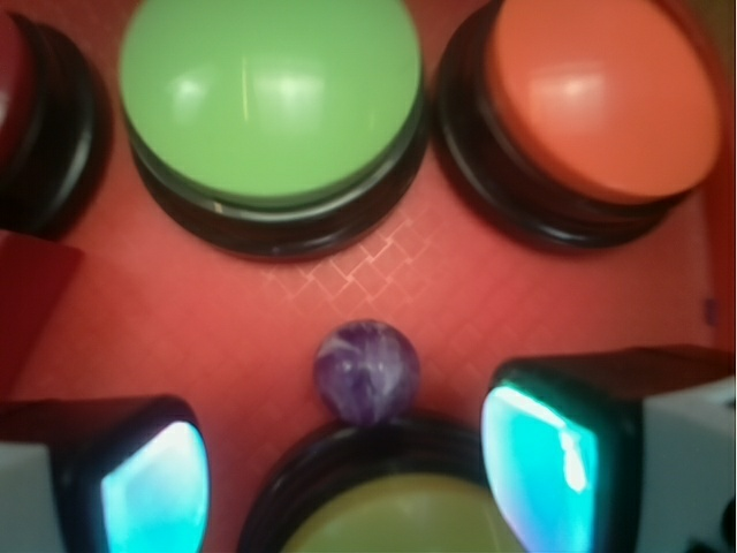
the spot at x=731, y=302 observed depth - 11.7 cm
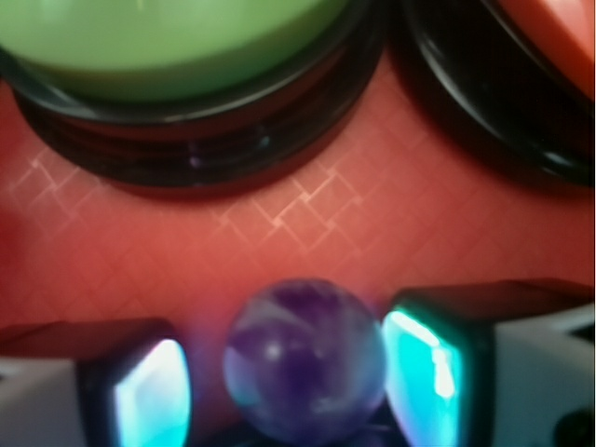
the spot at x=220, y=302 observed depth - 6.5 cm
